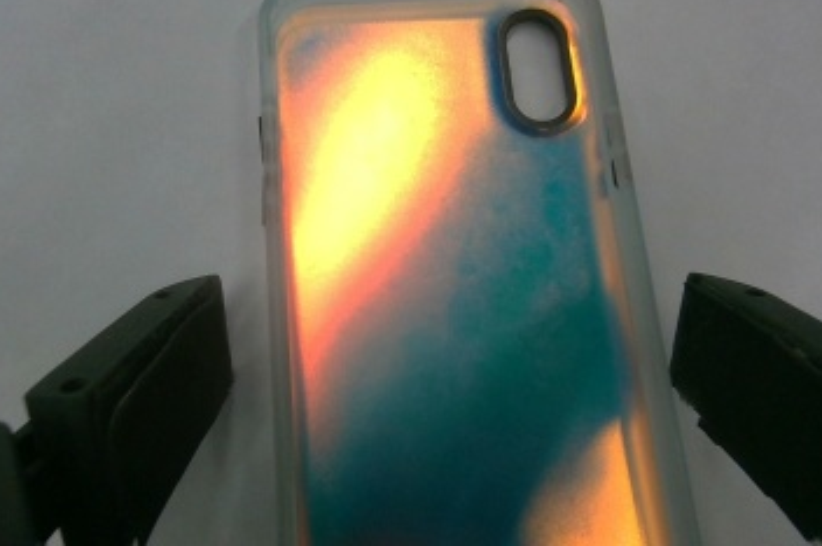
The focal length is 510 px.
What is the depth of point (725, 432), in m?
0.077
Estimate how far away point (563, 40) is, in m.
0.119
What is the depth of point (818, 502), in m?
0.063
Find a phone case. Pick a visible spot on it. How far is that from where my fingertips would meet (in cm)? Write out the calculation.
Where the fingertips would meet: pixel (443, 300), depth ≈ 11.4 cm
Phone case: pixel (454, 337), depth ≈ 10.4 cm
Forward = object depth − fingertip depth = 10.4 − 11.4 = -1.0 cm
Right of the fingertips ≈ 0.1 cm
Down from the fingertips ≈ 0.7 cm
Distance = √(forward² + right² + down²) = √((-1.0)² + 0.1² + 0.7²) = 1.2 cm
